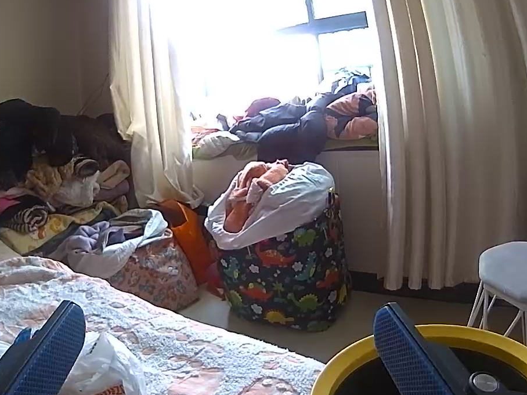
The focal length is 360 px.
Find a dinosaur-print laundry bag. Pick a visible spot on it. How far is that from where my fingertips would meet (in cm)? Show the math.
Where the fingertips would meet: at (233, 305), depth ≈ 12.9 cm
Dinosaur-print laundry bag: at (289, 281), depth ≈ 122.6 cm
Ahead = object depth - fingertip depth = 122.6 - 12.9 = 109.7 cm
Right of the fingertips ≈ 20.5 cm
Down from the fingertips ≈ 22.3 cm
Total distance = sqrt(ahead^2 + right^2 + down^2) = sqrt(109.7^2 + 20.5^2 + 22.3^2) = 113.8 cm
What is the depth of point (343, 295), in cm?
133.8
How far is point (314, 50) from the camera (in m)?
2.131
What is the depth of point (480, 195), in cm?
106.2
